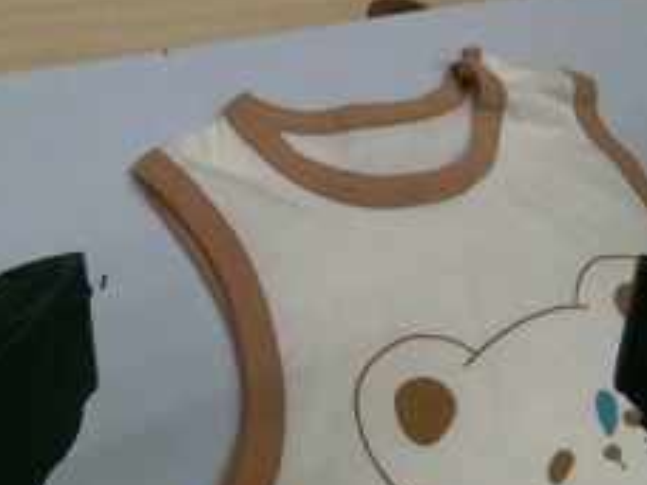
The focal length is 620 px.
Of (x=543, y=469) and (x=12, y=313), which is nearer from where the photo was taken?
(x=12, y=313)

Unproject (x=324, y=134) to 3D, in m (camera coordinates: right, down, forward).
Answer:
(0.000, -0.043, 0.250)

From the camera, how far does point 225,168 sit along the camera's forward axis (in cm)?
22.8

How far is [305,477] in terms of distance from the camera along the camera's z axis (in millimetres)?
175

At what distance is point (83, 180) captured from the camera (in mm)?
210

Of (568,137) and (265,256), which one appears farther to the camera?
(568,137)

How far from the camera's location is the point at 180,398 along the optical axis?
0.586ft

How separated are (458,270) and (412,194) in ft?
0.117

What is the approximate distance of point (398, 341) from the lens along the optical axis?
208 millimetres

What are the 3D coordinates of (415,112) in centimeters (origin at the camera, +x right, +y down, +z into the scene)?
(4.0, -5.6, 26.9)

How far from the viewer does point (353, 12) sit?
1.097 ft

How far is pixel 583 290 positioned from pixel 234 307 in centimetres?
14.0

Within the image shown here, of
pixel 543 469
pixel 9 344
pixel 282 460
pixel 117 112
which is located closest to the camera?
pixel 9 344

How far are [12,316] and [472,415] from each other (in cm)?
16.0

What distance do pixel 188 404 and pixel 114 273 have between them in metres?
0.049

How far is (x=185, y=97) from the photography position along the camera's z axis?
242mm

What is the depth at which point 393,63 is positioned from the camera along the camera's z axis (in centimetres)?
28.5

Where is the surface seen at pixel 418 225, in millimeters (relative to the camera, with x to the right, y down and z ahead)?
(37, -6, 239)

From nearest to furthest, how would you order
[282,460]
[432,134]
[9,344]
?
[9,344] < [282,460] < [432,134]

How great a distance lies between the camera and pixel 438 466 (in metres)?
0.188

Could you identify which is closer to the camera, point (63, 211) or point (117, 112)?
point (63, 211)

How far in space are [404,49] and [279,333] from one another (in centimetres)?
16.0

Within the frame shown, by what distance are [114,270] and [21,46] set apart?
0.128 metres
